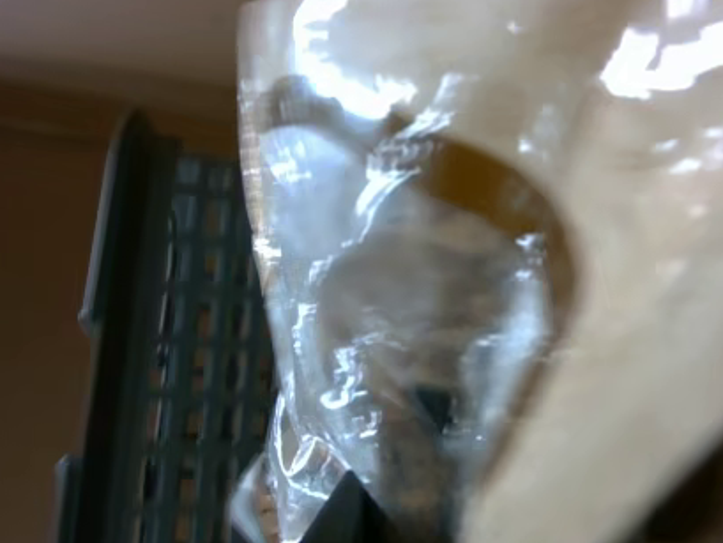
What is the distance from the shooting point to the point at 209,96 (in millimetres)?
843

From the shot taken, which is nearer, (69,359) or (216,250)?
(216,250)

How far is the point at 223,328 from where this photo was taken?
404 millimetres

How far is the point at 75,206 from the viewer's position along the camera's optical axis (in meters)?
0.836

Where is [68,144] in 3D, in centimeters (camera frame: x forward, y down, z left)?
(84.8, -17.7, 40.5)

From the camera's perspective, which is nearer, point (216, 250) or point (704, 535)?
point (704, 535)

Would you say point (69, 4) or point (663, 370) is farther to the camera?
point (69, 4)

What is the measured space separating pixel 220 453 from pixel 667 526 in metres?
0.269

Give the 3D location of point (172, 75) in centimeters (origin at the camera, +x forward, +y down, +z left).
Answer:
(80.7, -26.4, 25.1)

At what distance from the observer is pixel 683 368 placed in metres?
0.216

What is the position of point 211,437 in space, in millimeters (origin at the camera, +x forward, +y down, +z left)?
(382, 108, 96)

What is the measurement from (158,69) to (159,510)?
616mm

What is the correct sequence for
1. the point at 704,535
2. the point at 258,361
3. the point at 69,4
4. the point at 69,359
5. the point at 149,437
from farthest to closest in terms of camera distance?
the point at 69,359 > the point at 69,4 > the point at 258,361 > the point at 149,437 > the point at 704,535

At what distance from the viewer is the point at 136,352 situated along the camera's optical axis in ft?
1.257

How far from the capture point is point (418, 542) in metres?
0.067

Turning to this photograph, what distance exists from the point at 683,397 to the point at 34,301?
808 millimetres

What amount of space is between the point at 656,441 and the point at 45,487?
78.3cm

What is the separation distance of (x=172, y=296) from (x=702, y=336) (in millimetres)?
321

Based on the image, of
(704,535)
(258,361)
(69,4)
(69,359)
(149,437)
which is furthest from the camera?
(69,359)

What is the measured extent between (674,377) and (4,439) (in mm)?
811

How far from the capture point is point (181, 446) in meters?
0.377

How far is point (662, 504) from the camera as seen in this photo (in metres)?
0.232

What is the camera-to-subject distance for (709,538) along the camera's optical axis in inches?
8.01
